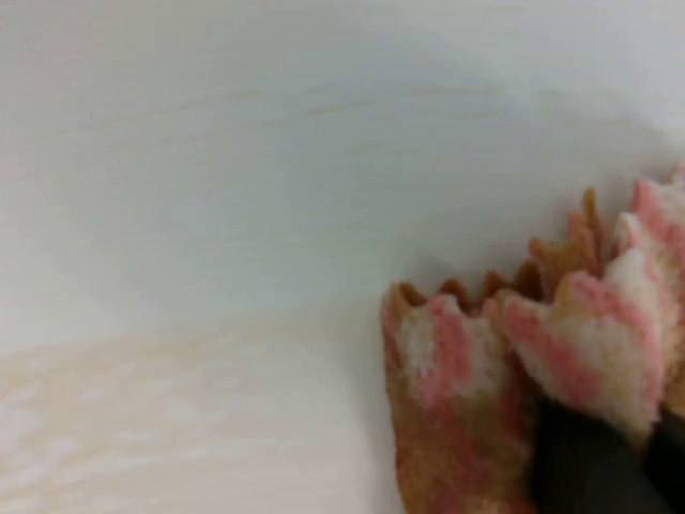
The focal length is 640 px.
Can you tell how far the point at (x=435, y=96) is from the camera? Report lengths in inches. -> about 6.1 inches
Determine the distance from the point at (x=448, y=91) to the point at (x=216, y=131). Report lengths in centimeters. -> about 5.7 centimeters
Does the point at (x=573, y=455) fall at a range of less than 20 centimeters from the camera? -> yes
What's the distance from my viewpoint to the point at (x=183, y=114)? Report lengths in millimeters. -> about 158 millimeters
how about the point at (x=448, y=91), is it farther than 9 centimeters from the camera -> yes
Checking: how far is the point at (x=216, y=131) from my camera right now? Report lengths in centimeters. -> about 15.8 centimeters
